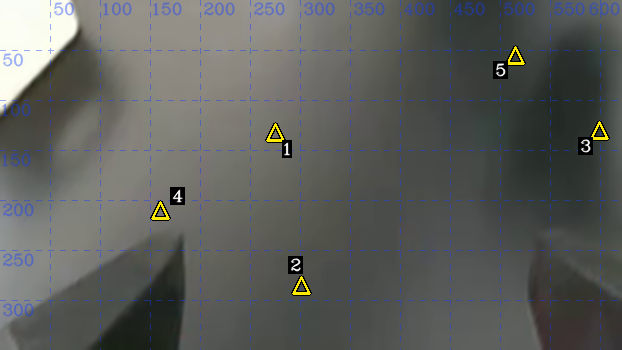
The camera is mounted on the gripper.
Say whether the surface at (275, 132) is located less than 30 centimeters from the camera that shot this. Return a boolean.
false

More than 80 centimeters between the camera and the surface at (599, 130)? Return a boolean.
false

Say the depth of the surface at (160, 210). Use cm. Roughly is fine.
43

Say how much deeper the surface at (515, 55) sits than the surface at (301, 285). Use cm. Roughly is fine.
7

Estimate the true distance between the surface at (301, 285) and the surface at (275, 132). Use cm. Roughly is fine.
11

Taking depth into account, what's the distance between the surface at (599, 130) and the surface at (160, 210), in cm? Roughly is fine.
24

